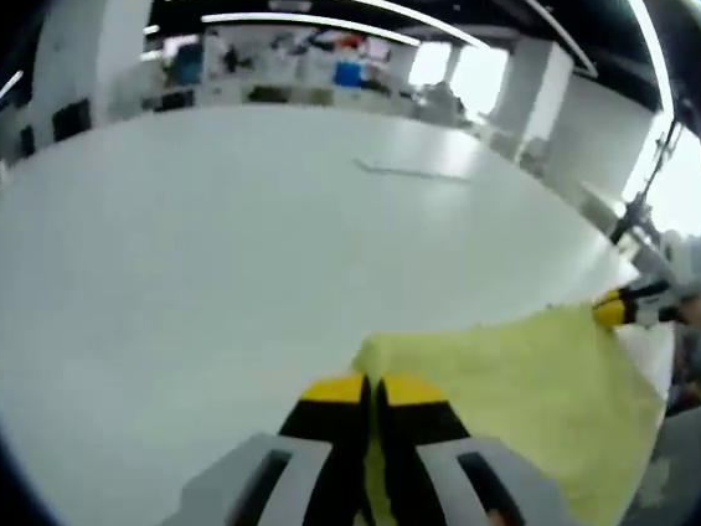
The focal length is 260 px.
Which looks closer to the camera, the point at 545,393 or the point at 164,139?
the point at 545,393

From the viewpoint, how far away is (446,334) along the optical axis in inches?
7.05

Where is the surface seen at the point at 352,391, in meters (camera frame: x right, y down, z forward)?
(0.000, 0.050, 0.094)

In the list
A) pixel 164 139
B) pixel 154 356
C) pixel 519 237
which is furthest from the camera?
pixel 164 139

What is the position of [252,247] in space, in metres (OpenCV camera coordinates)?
(-0.089, -0.014, 0.229)

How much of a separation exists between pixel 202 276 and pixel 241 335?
0.067 m

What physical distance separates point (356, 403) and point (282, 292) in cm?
12.8

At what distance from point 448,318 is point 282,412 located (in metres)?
0.149

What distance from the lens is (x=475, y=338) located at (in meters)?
0.179

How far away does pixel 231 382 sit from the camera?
0.445 feet

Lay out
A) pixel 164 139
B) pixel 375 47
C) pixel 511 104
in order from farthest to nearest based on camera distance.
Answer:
1. pixel 375 47
2. pixel 511 104
3. pixel 164 139

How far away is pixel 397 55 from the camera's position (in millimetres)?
4707

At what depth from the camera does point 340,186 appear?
0.350m

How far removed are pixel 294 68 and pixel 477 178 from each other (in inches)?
79.56

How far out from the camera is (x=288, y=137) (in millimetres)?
486

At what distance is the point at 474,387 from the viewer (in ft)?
0.475

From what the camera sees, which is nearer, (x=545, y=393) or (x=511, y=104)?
(x=545, y=393)

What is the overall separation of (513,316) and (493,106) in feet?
16.646

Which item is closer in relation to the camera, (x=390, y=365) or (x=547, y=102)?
(x=390, y=365)

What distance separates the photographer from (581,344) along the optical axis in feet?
0.605

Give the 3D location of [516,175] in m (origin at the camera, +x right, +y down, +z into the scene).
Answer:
(0.518, -0.280, 0.681)

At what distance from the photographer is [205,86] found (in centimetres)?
148.0

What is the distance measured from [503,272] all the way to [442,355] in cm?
16.8
